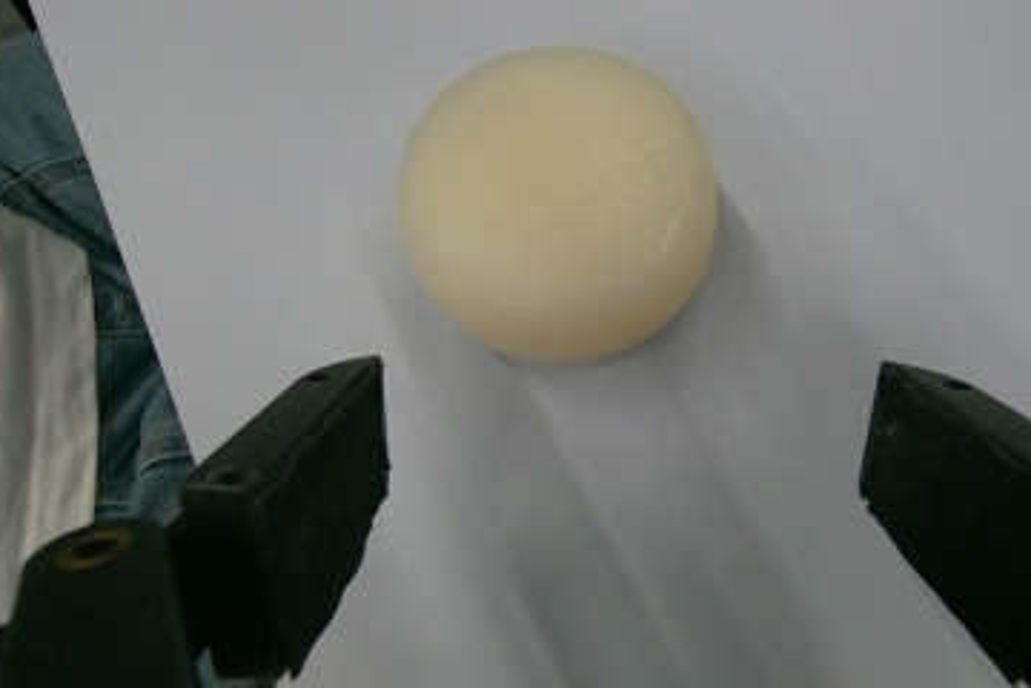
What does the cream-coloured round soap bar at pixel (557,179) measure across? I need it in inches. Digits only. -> 2.5
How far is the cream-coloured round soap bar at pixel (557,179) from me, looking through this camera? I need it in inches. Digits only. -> 4.7
